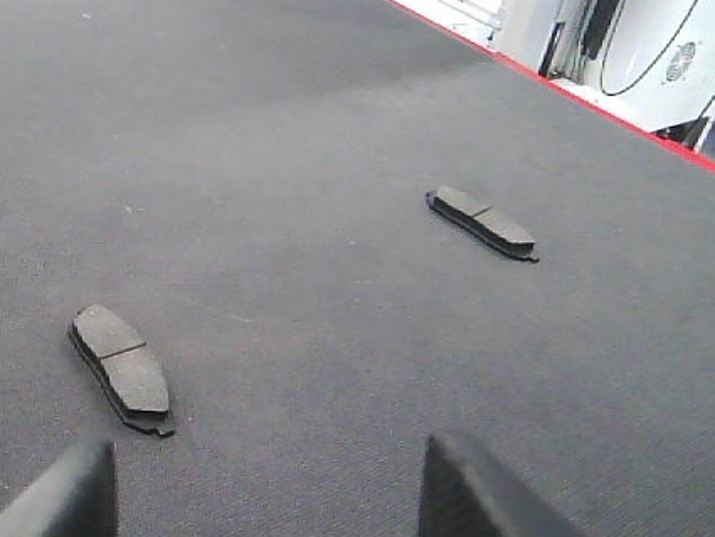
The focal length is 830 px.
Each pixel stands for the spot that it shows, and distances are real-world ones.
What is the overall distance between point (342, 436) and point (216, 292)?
0.489 feet

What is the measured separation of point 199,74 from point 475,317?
437 millimetres

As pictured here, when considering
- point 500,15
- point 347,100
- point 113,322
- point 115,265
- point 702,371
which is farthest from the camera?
point 500,15

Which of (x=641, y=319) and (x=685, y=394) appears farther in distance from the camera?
(x=641, y=319)

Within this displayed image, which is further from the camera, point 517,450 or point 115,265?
point 115,265

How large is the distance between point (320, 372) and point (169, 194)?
226mm

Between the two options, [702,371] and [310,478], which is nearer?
[310,478]

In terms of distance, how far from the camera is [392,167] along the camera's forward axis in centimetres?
79.0

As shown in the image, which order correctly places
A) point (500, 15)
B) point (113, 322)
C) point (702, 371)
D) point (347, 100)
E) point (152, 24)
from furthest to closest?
point (500, 15)
point (152, 24)
point (347, 100)
point (702, 371)
point (113, 322)

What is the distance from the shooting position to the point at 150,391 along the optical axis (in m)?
0.467

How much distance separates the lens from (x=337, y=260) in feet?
2.103

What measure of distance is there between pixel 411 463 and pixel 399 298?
0.158 meters

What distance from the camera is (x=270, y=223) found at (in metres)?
0.665

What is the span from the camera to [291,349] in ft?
1.783

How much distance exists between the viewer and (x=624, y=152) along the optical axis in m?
0.925

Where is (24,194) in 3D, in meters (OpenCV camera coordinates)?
(-0.257, -0.057, 0.622)

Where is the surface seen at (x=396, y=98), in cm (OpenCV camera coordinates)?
(4.2, -18.8, 93.0)

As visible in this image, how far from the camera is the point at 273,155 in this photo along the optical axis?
0.761m

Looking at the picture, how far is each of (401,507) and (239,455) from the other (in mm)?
94

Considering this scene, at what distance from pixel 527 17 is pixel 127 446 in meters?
0.889

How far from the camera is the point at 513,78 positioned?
3.440 ft

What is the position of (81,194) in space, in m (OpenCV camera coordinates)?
(-0.218, -0.059, 0.639)

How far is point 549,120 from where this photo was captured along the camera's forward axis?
95.8cm
